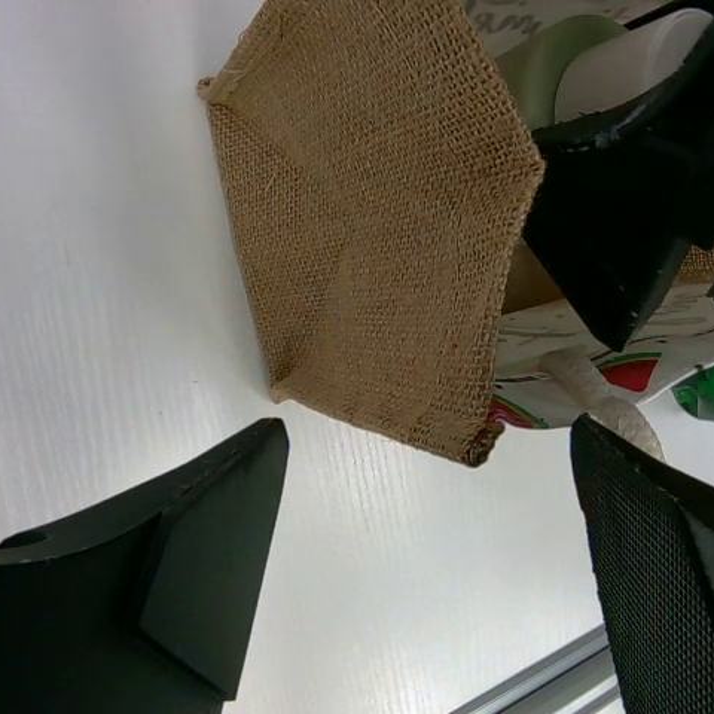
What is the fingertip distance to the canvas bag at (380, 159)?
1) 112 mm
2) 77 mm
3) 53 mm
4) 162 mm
2)
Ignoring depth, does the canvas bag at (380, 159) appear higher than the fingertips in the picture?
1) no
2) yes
2)
